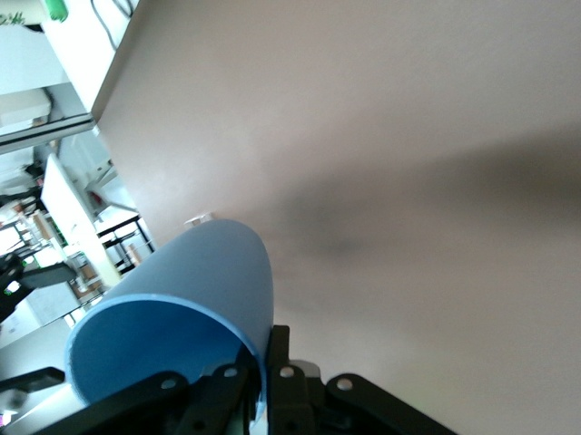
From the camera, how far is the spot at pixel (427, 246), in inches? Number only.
16.6
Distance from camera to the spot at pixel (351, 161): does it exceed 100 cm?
no
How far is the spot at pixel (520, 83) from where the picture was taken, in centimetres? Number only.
28.3
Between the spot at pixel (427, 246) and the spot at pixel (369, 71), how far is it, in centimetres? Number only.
21.3
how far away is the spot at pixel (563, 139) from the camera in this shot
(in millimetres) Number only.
279
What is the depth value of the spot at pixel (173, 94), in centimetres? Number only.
69.1
